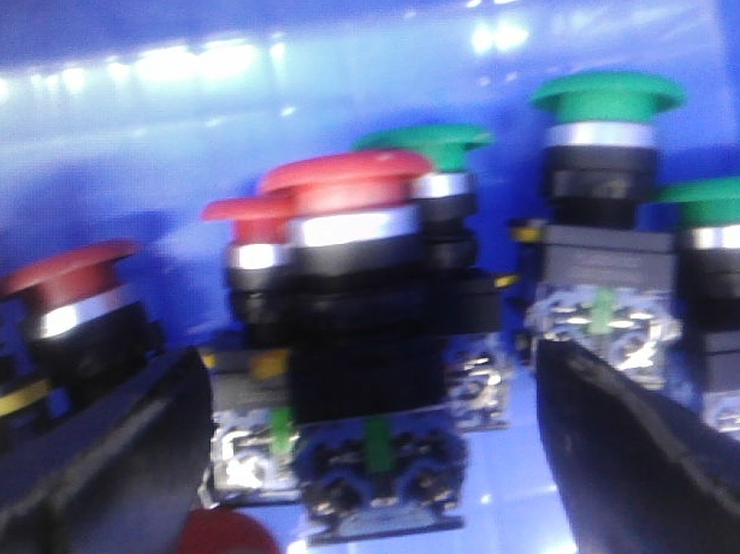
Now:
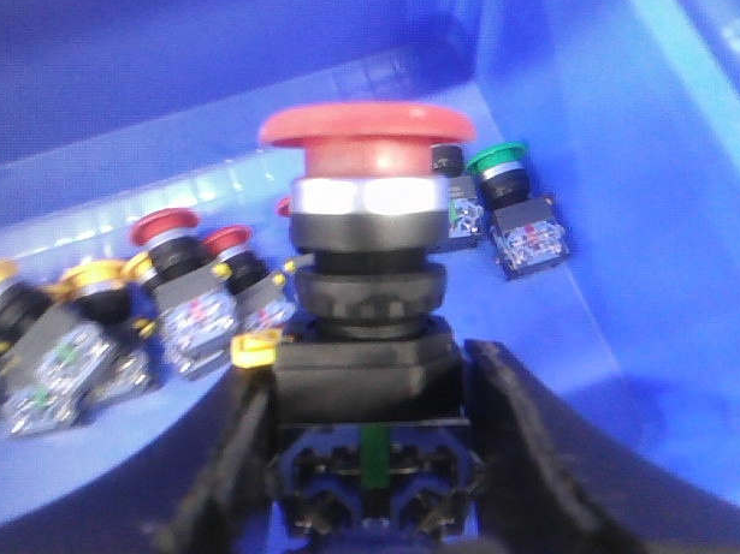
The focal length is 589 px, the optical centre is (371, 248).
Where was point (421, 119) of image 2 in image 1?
moved
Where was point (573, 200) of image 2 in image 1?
out of view
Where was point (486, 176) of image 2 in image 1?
[701, 240]
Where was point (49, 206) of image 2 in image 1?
out of view
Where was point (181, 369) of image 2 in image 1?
out of view
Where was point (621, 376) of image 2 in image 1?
out of view
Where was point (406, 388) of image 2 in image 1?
moved
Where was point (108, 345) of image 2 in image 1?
out of view
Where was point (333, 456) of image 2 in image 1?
moved
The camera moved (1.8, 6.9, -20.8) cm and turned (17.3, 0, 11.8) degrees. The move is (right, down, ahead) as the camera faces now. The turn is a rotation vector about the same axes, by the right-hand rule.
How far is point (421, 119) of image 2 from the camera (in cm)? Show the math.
Match in image 1: it moved, so can't triangulate
Depth by eye ~ 8.9 cm
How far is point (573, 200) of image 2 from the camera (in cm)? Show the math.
Match in image 1: out of view, so can't triangulate
Depth by eye ~ 33.2 cm
